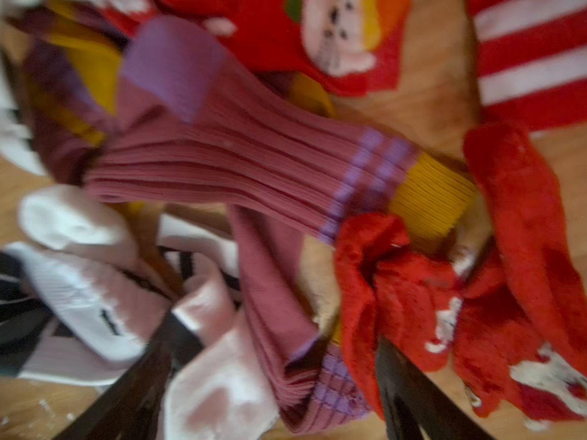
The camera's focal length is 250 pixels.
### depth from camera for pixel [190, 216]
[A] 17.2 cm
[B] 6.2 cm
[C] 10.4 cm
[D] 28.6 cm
A

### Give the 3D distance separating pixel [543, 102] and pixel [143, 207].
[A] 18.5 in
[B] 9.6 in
B

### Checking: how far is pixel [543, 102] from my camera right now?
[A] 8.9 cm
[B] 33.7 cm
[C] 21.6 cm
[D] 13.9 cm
D

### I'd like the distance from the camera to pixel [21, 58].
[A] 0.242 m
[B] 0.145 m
B

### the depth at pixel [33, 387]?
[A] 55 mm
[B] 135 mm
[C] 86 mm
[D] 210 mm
D

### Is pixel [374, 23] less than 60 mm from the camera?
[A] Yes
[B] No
B

